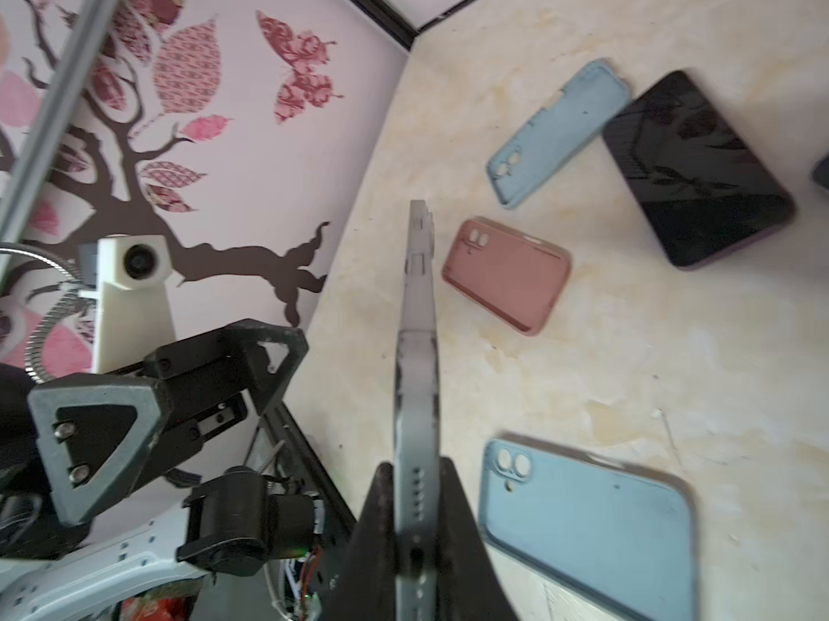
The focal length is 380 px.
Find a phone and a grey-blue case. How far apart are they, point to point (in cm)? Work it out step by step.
Phone: pixel (714, 201), depth: about 25.4 cm
Grey-blue case: pixel (596, 524), depth: about 25.3 cm
Gap across the image: about 21.5 cm
Depth gap = 25.4 - 25.3 = 0.1 cm
Distance = sqrt(gap across the image^2 + depth gap^2) = sqrt(21.5^2 + 0.1^2) = 21.5 cm
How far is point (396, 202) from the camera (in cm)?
60.8
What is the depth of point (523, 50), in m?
0.48
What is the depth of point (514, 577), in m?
0.28
